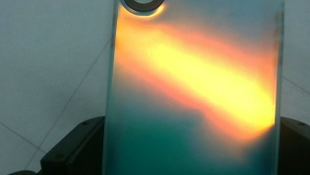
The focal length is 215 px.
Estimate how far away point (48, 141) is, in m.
0.10
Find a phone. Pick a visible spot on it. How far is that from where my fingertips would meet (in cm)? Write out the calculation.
Where the fingertips would meet: pixel (185, 131), depth ≈ 11.2 cm
Phone: pixel (192, 123), depth ≈ 8.6 cm
Forward = object depth − fingertip depth = 8.6 − 11.2 = -2.6 cm
Right of the fingertips ≈ 0.1 cm
Down from the fingertips ≈ -0.5 cm
Total distance = √(forward² + right² + down²) = √((-2.6)² + 0.1² + (-0.5)²) = 2.6 cm
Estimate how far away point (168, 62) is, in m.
0.09
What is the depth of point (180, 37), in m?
0.09
